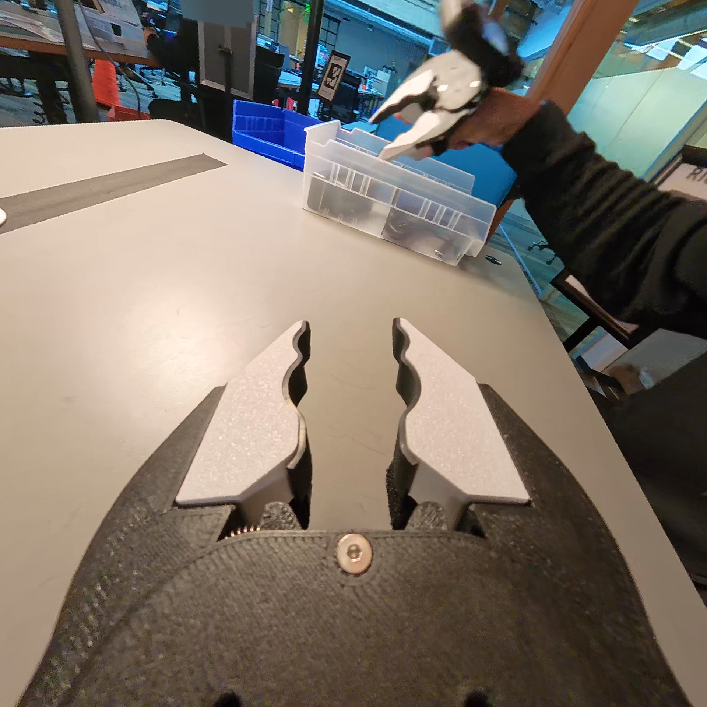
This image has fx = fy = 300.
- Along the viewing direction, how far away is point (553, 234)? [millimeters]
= 460
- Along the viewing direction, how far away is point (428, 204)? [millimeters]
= 425
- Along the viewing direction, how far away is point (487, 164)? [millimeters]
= 744
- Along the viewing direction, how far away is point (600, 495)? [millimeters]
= 232
